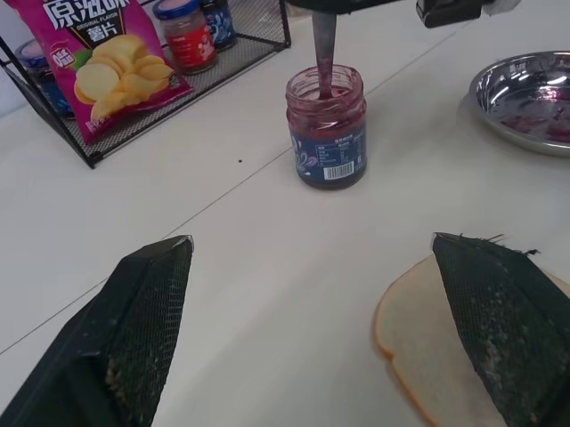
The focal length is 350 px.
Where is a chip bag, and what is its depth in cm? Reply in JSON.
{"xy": [100, 44], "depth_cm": 34.1}
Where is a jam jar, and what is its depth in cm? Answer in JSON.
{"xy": [327, 128], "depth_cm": 24.0}
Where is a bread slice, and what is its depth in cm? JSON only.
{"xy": [419, 340], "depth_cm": 18.8}
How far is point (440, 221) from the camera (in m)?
0.246
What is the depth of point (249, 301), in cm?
23.1
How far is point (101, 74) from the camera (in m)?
0.352
